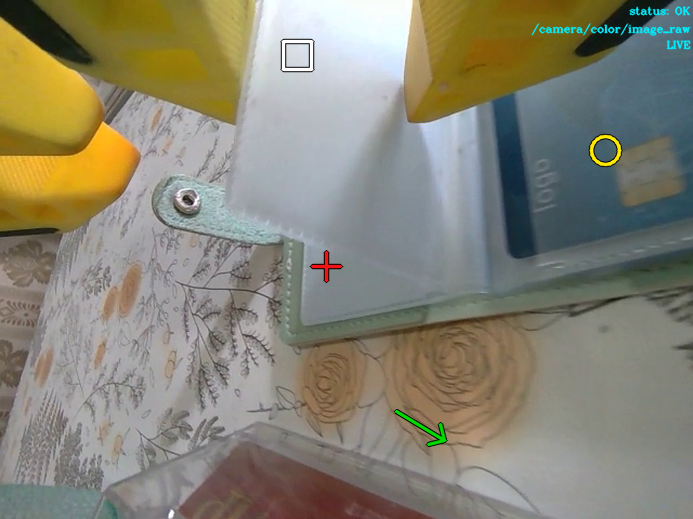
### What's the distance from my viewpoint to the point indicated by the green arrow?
9.6 cm

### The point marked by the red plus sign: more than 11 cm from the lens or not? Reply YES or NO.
YES

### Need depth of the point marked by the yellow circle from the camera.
7.8 cm

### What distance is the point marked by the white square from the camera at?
8.1 cm

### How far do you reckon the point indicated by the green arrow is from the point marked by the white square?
8.8 cm

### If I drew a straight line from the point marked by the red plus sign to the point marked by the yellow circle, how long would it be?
8.1 cm

